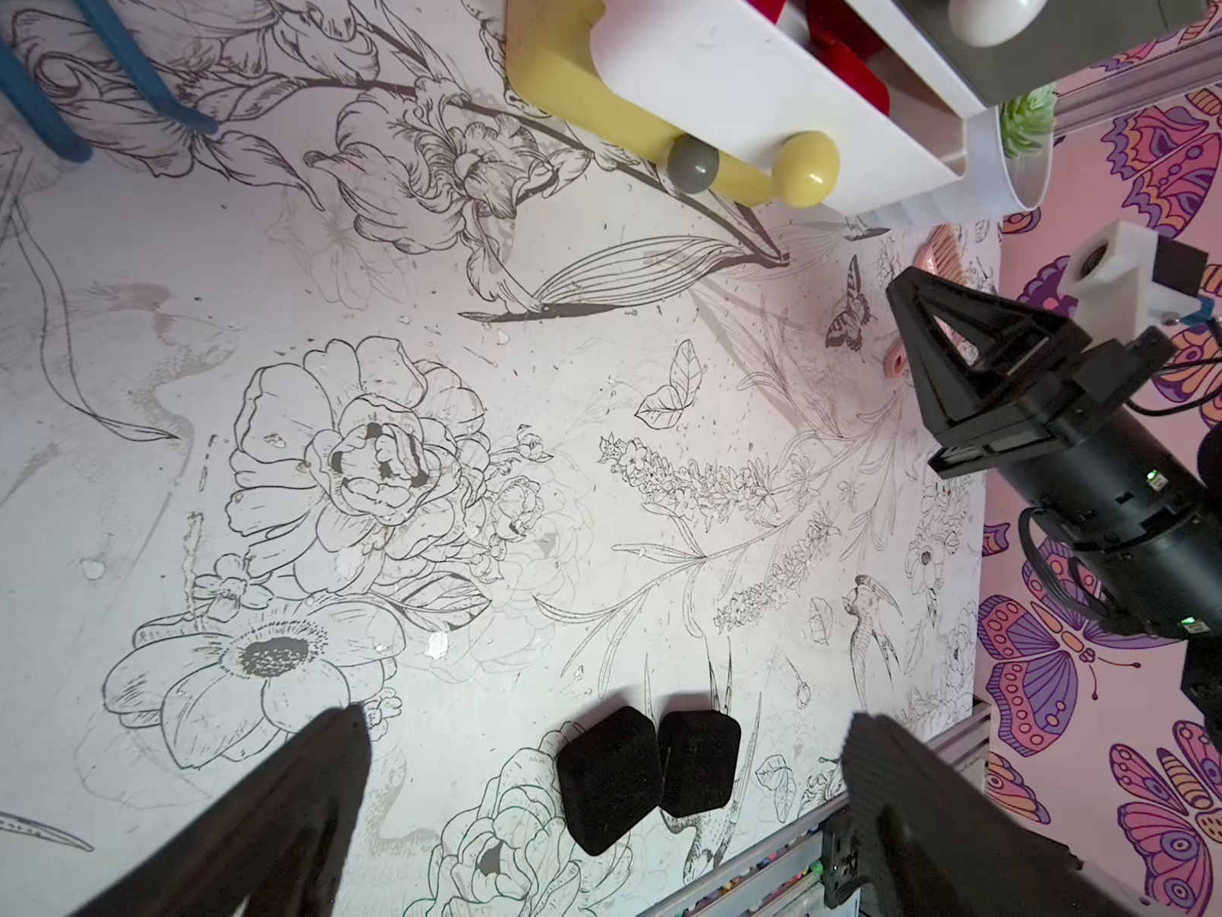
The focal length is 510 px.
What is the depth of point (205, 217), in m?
0.19
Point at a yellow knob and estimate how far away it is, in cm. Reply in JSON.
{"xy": [804, 173], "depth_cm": 23.4}
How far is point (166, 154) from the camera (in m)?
0.18
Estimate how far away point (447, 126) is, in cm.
24.3
